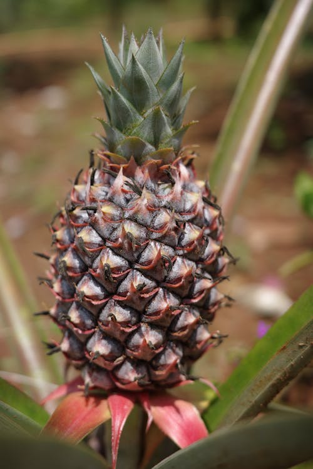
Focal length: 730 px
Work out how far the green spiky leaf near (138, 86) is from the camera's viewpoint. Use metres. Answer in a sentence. The z-distance from the camera to the green spiky leaf near (138, 86) is 0.412 m.
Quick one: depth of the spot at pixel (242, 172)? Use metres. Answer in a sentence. The camera depth at the spot at pixel (242, 172) is 0.542 m.
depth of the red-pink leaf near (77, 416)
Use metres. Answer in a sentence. In camera coordinates, the red-pink leaf near (77, 416) has a depth of 0.420 m.
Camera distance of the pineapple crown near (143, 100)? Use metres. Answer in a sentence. The distance between the lens and the pineapple crown near (143, 100) is 0.418 m.
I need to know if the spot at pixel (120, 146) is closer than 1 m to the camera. Yes.
